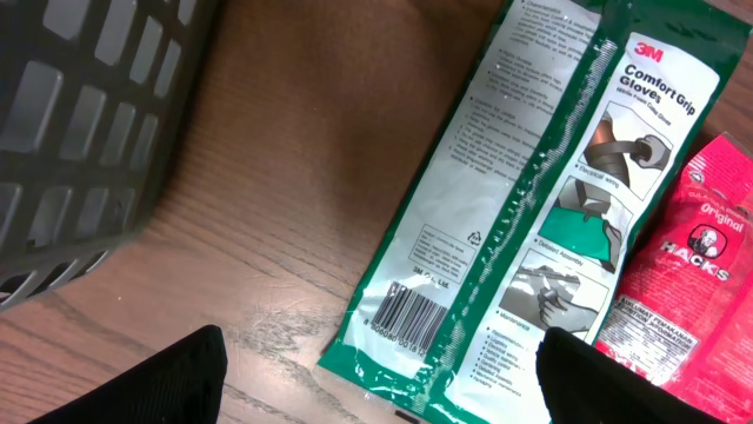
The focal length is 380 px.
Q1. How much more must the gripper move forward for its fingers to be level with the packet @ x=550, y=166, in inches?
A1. 5.4 in

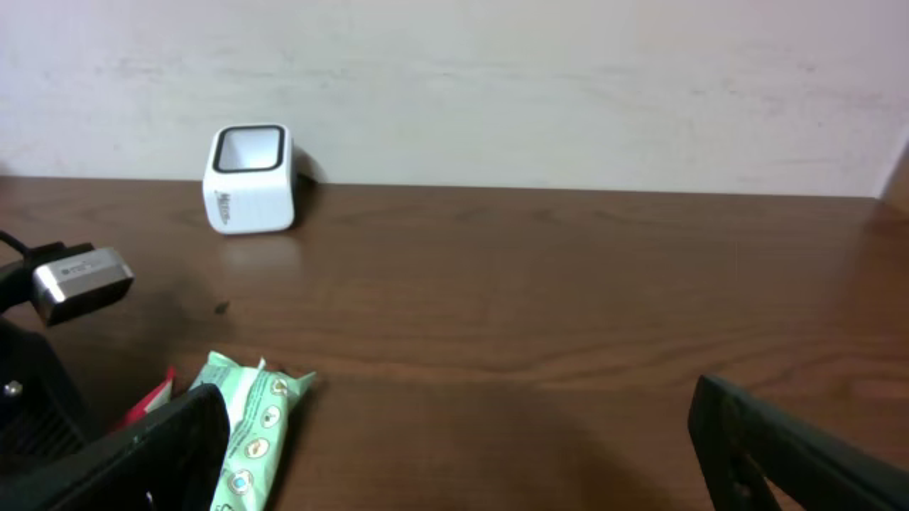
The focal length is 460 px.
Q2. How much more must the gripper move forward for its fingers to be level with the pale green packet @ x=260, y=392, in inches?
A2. 5.3 in

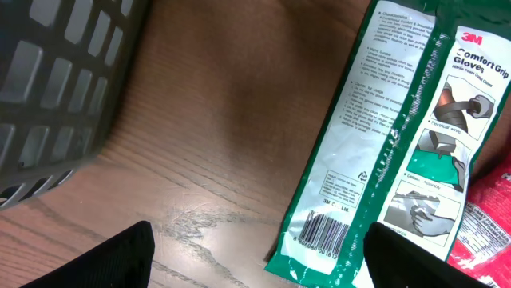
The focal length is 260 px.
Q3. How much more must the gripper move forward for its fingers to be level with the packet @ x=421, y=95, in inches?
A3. 5.5 in

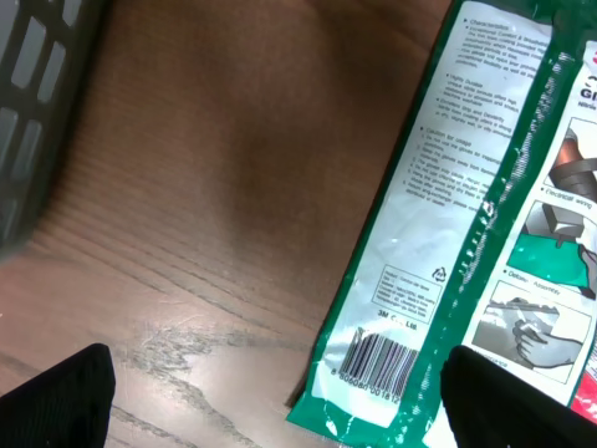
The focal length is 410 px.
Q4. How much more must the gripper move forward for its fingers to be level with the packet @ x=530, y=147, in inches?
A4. 5.5 in

